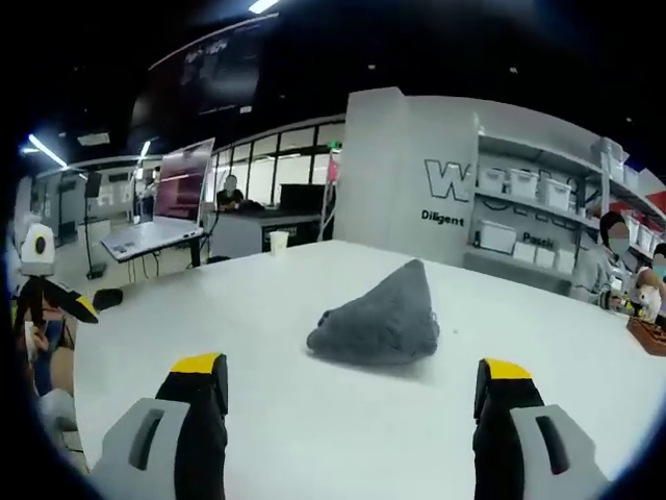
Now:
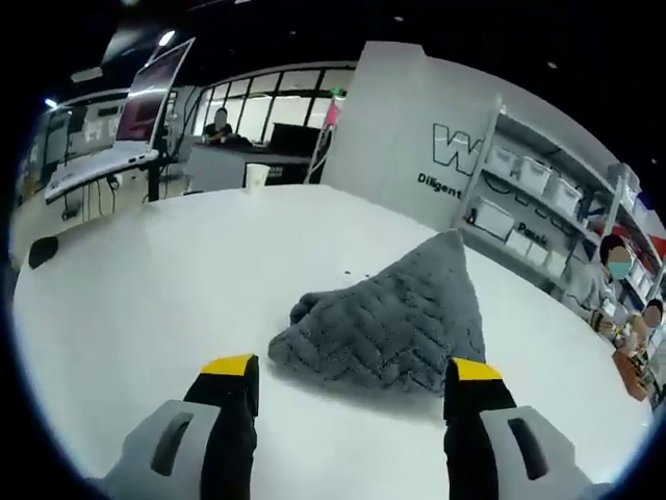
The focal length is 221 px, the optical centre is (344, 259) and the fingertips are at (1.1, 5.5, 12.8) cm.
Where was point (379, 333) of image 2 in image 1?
[365, 325]
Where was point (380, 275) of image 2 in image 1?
[367, 293]
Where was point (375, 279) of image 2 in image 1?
[364, 295]
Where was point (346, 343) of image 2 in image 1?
[349, 331]
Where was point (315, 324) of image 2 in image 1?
[330, 323]
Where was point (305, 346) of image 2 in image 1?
[326, 336]
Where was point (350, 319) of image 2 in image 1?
[350, 317]
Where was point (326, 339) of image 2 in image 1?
[337, 331]
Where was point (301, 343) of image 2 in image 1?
[323, 335]
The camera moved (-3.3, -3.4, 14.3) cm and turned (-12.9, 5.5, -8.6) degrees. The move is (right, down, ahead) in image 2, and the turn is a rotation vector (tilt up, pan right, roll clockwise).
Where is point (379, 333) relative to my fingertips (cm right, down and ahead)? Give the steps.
In image 1: (365, 325)
Lens distortion: small
Without the rotation = (365, 325) rotated by (12.9, -5.5, 8.6) degrees = (337, 274)
Disparity in y = 274 - 333 = -59 px
Pixels from centre = 274 - 259 = 15 px
Depth = (focal length × move down - pixels from centre × move ahead) / disparity = (221 × (-3.4) - 15 × 14.3) / (-59) = (-751.4 - 214.5) / (-59) = -965.9 / (-59) = 16.4 cm
Right of the camera ≈ 2.7 cm
Down from the camera ≈ 5.8 cm
Offset = (right, down, depth) - fingertips = (2.7, 5.8, 16.4) - (1.1, 5.5, 12.8) = (1.6, 0.3, 3.6) cm
Would closing now pinch that exact spot? no
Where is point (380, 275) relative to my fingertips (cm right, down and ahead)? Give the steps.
In image 1: (367, 293)
Lens distortion: small
Without the rotation = (367, 293) rotated by (12.9, -5.5, 8.6) degrees = (344, 244)
Disparity in x = 344 - 380 = -36 px
Pixels from centre = 344 - 344 = 0 px
Depth = (focal length × move right - pixels from centre × move ahead) / disparity = (221 × (-3.3) - 0 × 14.3) / (-36) = (-729.3 - 0) / (-36) = -729.3 / (-36) = 20.3 cm
Right of the camera = (x - centre x) × depth / focal length = (380 - 344) × 20.3 / 221 = 3.3 cm
Down from the camera = (y - centre y) × depth / focal length = (275 - 259) × 20.3 / 221 = 1.5 cm
Offset = (right, down, depth) - fingertips = (3.3, 1.5, 20.3) - (1.1, 5.5, 12.8) = (2.2, -4.0, 7.5) cm
Would closing now pinch that exact spot? no
